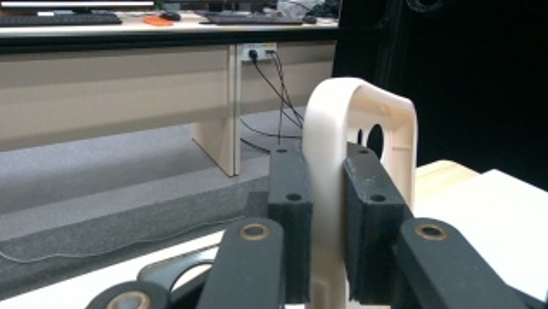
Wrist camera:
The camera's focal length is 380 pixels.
distance the surface at [312, 11] and the surface at [429, 185]
Tell me briefly. -> My estimate is 1.51 m.
how far between the surface at [147, 44] and the surface at [12, 227]
Tell me briefly. -> That's roughly 1.03 m.
Tell me how far into the scene the surface at [175, 228] sits, measured from the camera. Tell me briefly. -> The depth is 1.55 m.
Of the surface at [429, 185] and the surface at [312, 11], which one is farther from the camera? Tell me briefly. -> It's the surface at [312, 11].
Report the depth value at the surface at [147, 44]. Tell me briefly. -> That's 1.03 m.
I'd like the distance from the camera to the surface at [12, 227]. Tell me briefly. -> It's 1.52 m away.
please estimate depth for the surface at [26, 118]
Tell me briefly. -> I'd say 1.39 m.
